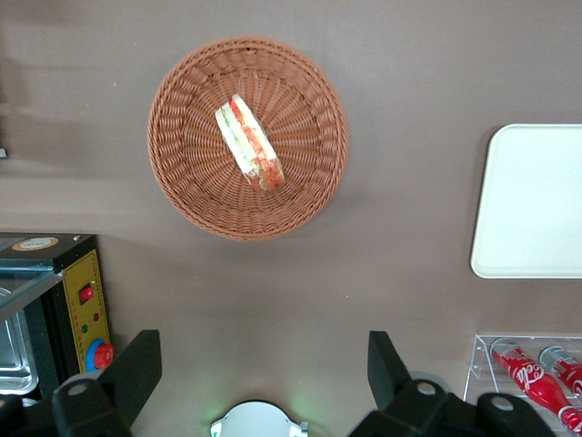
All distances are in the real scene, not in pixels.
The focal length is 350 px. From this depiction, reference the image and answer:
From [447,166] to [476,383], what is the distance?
0.447m

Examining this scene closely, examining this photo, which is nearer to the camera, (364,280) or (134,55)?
(134,55)

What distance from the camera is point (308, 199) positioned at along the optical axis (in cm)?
55.9

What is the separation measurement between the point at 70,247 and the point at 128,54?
31.0cm

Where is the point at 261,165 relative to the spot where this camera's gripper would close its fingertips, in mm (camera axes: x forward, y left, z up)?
(294, 29, 127)

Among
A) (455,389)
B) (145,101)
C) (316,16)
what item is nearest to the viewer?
(316,16)

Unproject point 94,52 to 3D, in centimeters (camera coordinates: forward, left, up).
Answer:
(53.1, 30.2, 25.9)

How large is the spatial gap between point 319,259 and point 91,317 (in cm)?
40.2

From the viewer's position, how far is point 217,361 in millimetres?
691

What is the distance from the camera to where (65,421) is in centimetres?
9.2

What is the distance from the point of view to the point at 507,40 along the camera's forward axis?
523 millimetres

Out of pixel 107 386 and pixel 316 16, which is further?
pixel 316 16

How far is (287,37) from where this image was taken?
52.4 centimetres

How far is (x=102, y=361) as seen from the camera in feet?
1.995

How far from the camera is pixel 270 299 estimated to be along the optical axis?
0.651 metres

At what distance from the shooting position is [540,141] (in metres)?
0.563

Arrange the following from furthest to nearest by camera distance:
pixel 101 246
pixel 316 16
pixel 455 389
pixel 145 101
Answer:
pixel 455 389, pixel 101 246, pixel 145 101, pixel 316 16

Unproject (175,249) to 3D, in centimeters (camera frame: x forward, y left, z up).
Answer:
(62.3, 21.0, -4.7)

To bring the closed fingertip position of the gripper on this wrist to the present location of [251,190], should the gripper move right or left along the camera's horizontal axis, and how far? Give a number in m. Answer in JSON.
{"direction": "left", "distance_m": 0.056}

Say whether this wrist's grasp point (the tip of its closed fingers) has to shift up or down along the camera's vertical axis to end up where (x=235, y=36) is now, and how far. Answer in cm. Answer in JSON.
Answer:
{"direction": "up", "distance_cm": 30.3}

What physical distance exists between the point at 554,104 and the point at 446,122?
0.166 meters

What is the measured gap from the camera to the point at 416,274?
63.4cm

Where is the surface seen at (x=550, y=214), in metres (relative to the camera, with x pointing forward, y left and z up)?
(0.598, -0.439, 0.015)

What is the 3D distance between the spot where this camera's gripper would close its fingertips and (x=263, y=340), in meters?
0.542

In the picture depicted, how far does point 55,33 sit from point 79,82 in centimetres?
7.1

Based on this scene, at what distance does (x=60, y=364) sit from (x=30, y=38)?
0.496 metres

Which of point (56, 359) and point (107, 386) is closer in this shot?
point (107, 386)
